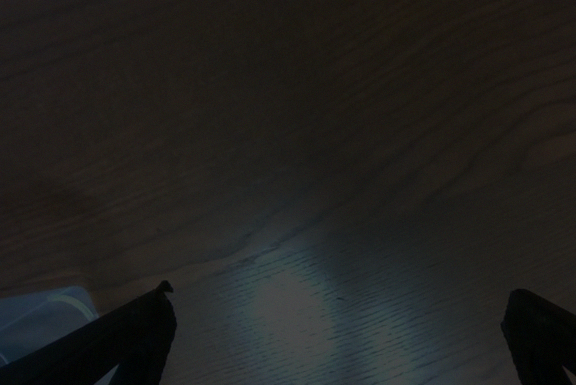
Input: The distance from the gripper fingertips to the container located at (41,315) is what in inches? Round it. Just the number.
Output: 13
